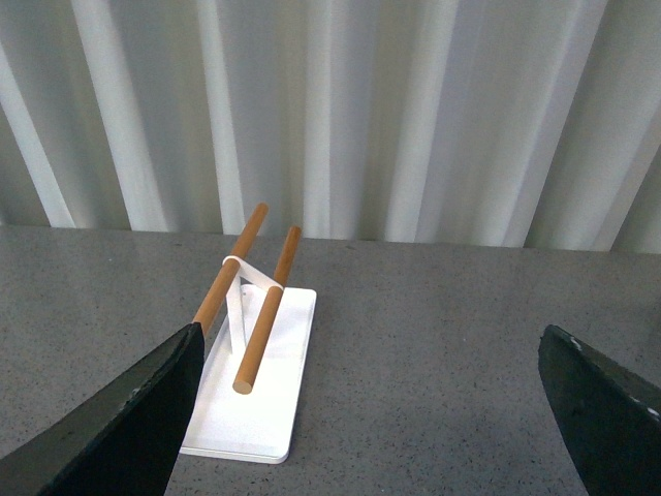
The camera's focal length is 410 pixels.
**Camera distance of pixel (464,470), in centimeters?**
36.0

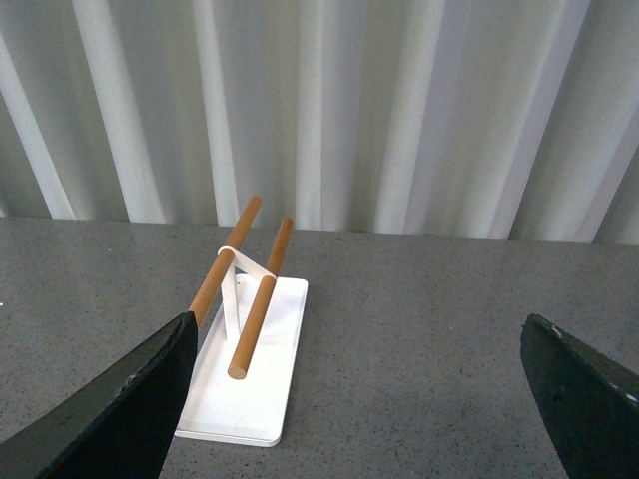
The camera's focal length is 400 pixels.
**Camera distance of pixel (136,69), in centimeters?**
56.6

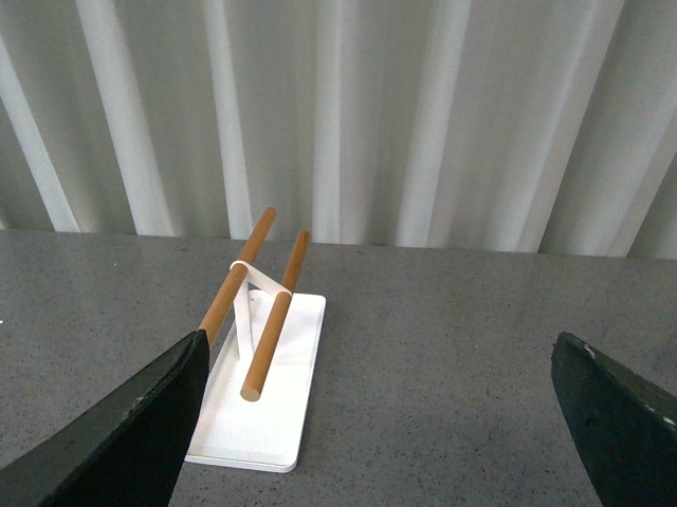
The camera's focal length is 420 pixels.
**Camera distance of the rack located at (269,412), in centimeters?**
41.3

